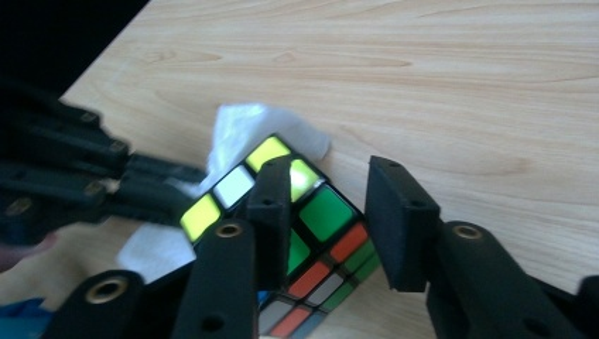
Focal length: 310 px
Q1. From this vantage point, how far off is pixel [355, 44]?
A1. 0.229 m

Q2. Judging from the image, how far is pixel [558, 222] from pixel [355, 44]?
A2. 0.168 m

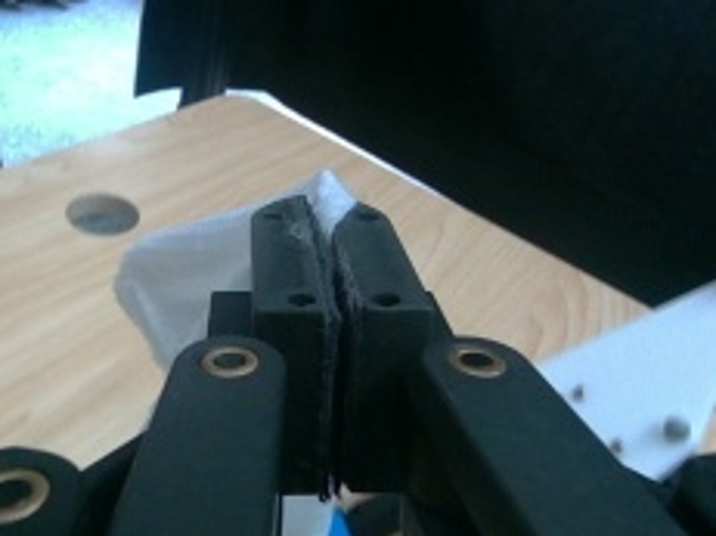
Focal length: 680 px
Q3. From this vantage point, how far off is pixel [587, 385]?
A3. 0.232 m

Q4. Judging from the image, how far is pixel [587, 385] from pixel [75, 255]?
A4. 0.304 m

